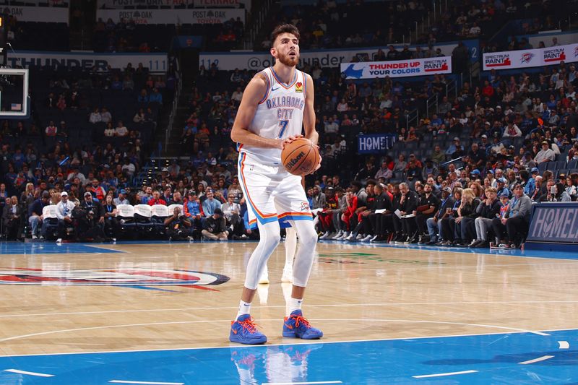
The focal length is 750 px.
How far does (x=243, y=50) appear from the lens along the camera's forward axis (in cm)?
3350

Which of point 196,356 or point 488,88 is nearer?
point 196,356

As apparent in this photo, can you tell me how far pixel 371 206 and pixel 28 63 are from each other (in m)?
18.9

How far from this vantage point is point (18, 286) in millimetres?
8703

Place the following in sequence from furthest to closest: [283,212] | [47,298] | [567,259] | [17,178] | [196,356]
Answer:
[17,178], [567,259], [47,298], [283,212], [196,356]

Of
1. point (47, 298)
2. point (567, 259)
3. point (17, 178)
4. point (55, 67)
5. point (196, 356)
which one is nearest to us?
point (196, 356)

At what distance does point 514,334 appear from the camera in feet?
17.7

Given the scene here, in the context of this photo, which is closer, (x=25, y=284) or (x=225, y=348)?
(x=225, y=348)

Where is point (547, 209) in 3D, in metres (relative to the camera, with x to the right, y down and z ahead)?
(5.38, 0.35, 15.59)

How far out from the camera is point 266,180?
5609 millimetres

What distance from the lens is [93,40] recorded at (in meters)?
34.6

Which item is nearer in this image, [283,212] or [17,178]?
[283,212]

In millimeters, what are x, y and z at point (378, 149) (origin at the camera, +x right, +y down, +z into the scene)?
(3173, -1541, 26609)

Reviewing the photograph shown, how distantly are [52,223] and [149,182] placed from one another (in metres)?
6.96

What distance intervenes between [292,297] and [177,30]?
3177 cm

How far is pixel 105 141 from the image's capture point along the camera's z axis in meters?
28.2

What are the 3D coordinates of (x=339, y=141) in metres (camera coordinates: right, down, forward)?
(1.90, -1.88, 27.89)

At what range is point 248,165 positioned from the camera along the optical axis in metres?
5.69

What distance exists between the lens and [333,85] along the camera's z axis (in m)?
31.6

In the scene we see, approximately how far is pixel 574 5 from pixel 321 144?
37.8ft

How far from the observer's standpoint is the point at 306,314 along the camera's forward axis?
254 inches

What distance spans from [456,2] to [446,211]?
60.7 ft

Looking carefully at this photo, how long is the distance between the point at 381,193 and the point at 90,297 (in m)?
13.3
